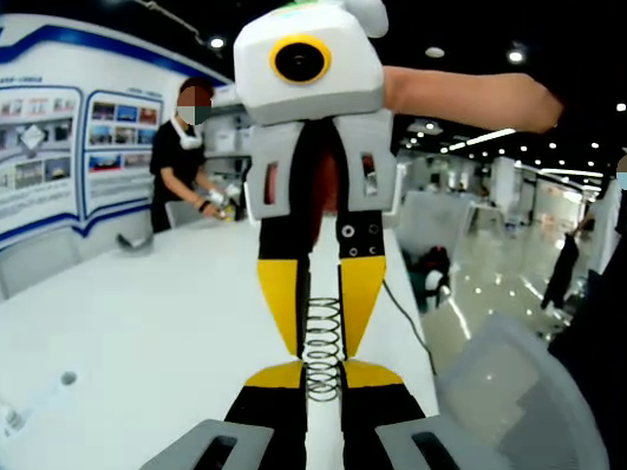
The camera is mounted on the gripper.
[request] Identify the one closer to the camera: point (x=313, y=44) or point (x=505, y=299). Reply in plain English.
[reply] Should be point (x=313, y=44).
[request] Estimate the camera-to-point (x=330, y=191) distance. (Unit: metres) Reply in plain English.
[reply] Around 0.146 m.
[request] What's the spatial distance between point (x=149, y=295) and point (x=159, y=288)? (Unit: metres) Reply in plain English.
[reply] Close to 0.045 m.
